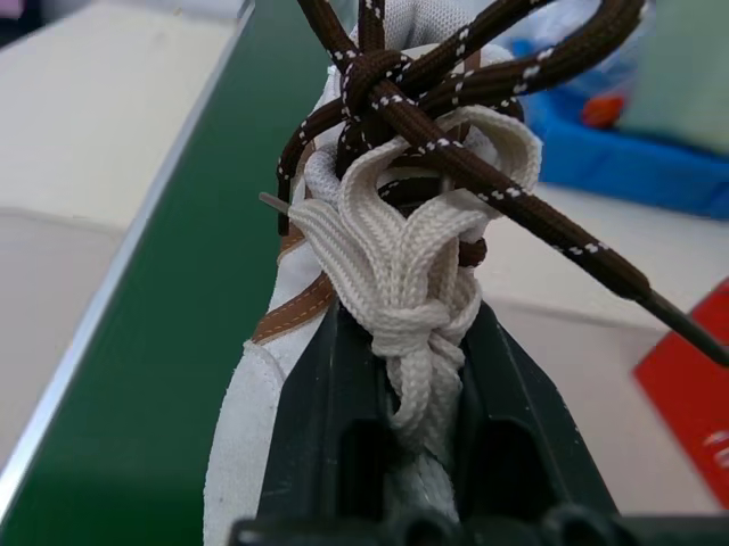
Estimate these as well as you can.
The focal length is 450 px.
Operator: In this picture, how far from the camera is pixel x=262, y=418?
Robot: 7.9cm
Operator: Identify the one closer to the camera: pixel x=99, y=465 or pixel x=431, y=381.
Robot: Pixel x=431, y=381
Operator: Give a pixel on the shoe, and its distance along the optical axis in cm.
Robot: x=400, y=251, 6.4cm
